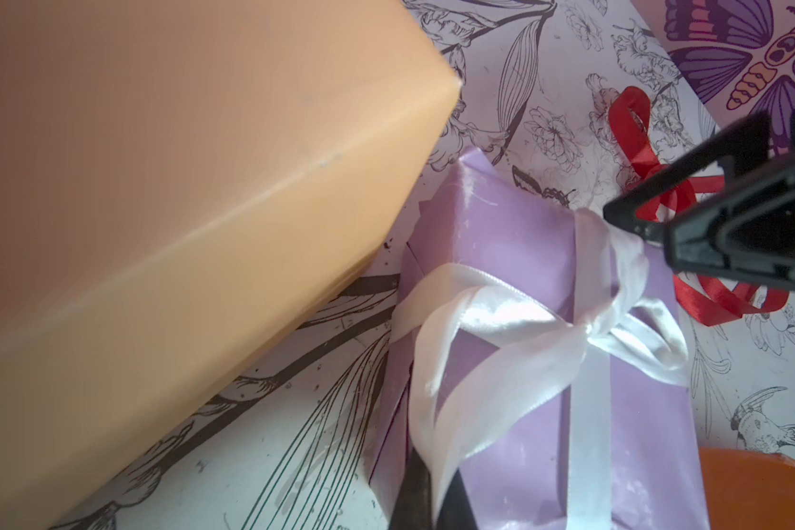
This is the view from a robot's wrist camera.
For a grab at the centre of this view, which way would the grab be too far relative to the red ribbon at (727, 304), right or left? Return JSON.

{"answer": "left"}

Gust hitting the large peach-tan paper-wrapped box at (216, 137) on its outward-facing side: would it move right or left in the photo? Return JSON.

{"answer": "right"}

